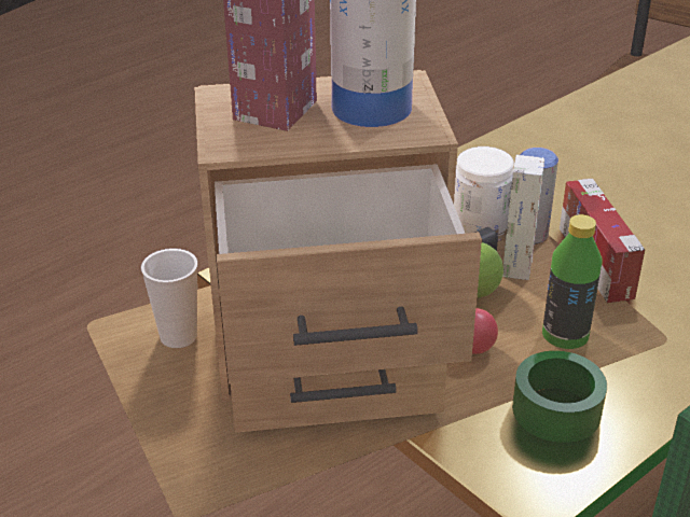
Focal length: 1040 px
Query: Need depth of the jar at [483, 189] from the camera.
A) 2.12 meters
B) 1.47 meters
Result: B
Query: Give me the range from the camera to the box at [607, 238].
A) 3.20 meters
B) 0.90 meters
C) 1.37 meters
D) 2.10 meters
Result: C
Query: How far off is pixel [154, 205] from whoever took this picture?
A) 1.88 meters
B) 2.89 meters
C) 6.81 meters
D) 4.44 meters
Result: B
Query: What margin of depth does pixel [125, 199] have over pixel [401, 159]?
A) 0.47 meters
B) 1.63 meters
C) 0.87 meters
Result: B
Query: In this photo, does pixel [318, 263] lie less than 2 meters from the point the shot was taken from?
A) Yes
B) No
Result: A
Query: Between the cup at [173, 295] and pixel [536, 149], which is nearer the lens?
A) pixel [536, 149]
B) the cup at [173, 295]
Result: B
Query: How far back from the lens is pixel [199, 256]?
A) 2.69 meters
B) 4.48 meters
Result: A
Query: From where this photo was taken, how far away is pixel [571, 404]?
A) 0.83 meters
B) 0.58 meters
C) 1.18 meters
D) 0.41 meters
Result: C
